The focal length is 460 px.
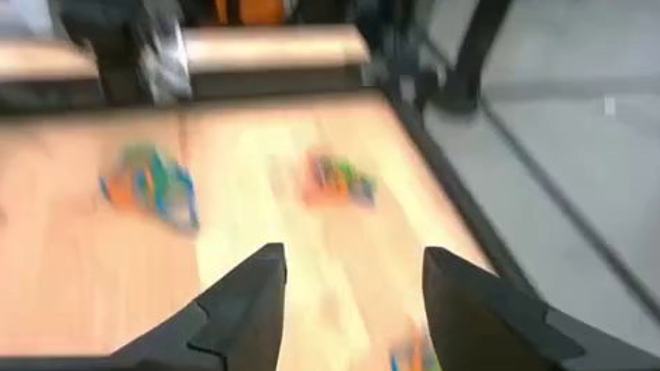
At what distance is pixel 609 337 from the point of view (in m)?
0.067

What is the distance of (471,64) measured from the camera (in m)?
2.109

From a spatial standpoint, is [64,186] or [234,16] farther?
[234,16]

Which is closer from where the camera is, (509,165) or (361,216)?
(361,216)

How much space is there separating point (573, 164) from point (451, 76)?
678 mm

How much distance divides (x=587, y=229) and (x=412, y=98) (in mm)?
1483

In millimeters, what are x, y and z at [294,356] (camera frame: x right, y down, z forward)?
(-31, 148, 395)

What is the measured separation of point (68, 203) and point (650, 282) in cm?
190.6

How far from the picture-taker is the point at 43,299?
15.43 inches

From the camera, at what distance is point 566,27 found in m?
3.158

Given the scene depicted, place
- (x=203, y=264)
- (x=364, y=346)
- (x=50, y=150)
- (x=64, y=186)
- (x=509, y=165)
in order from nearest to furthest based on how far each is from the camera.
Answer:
1. (x=364, y=346)
2. (x=203, y=264)
3. (x=64, y=186)
4. (x=50, y=150)
5. (x=509, y=165)

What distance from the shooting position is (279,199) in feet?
1.699

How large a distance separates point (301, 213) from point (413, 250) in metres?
0.129

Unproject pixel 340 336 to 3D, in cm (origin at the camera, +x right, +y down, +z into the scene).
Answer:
(0.9, 13.7, 41.6)

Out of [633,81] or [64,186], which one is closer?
[64,186]

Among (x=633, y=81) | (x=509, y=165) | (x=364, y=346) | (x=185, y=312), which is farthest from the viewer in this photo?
(x=633, y=81)

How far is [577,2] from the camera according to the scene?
3.494m

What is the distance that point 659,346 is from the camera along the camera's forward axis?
1.496 meters

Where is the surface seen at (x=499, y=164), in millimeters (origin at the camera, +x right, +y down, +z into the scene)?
(741, -92, 2020)

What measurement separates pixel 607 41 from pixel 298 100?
3.188 meters

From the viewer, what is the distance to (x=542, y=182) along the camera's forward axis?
1.973 metres

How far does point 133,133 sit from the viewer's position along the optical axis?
0.555m

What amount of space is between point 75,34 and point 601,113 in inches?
102.57
